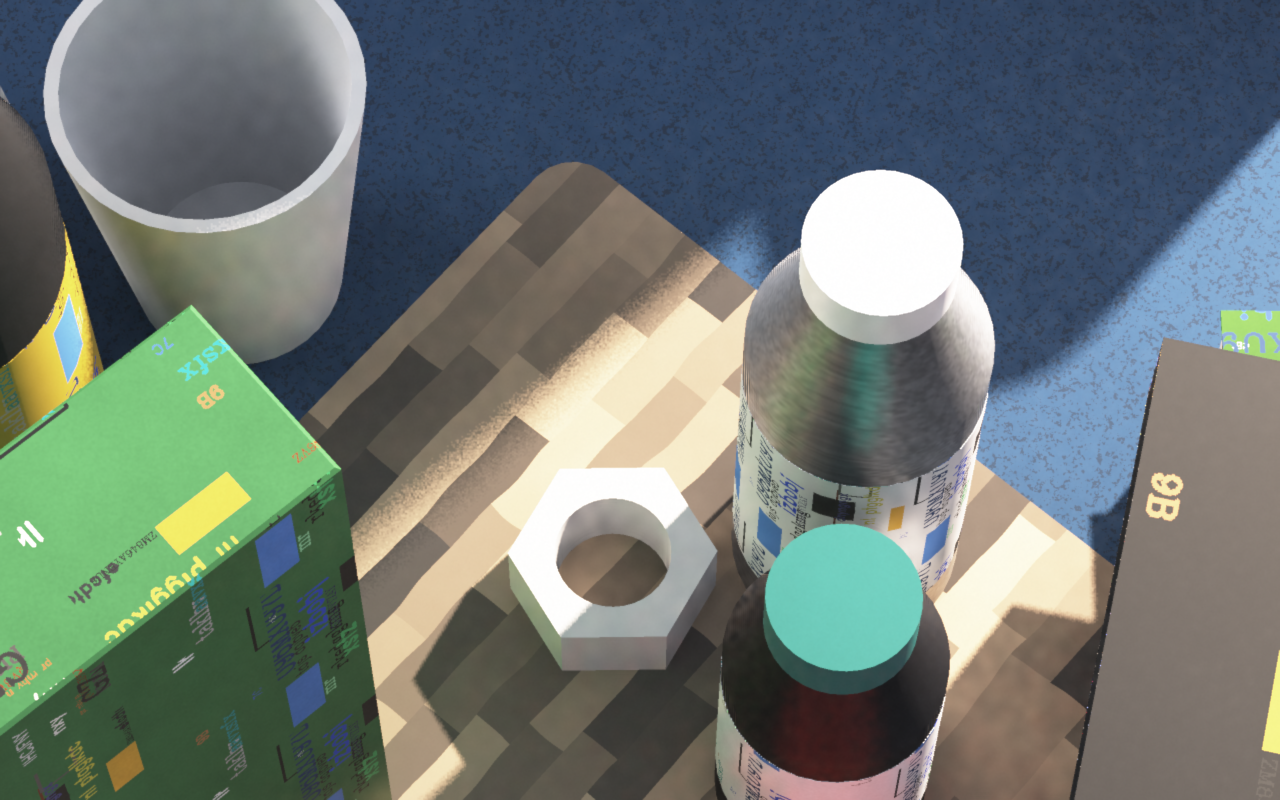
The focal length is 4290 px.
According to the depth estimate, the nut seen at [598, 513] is 92.2 cm from the camera.
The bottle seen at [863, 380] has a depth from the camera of 81.5 cm.
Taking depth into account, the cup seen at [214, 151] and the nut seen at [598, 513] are 12.1 cm apart.
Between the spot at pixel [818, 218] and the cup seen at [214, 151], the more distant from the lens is the cup seen at [214, 151].
